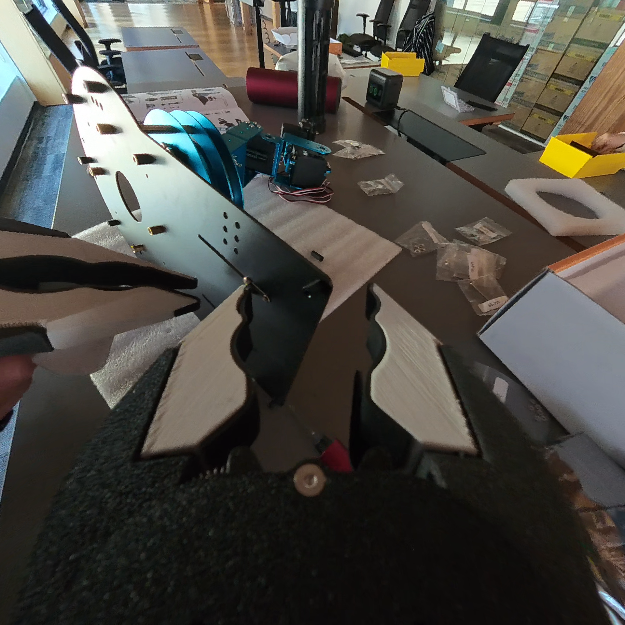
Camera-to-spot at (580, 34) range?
Approximately 270.0 cm.
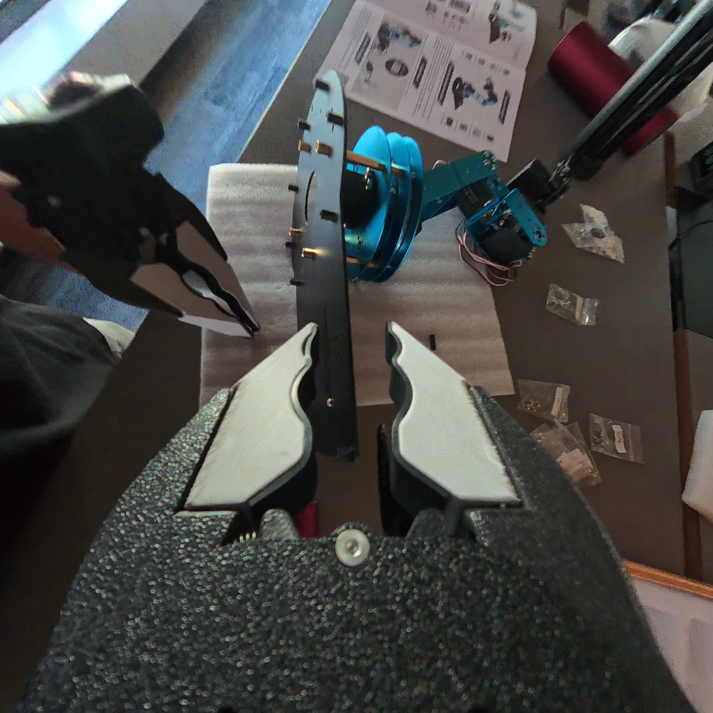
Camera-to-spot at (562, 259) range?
Approximately 38.4 cm.
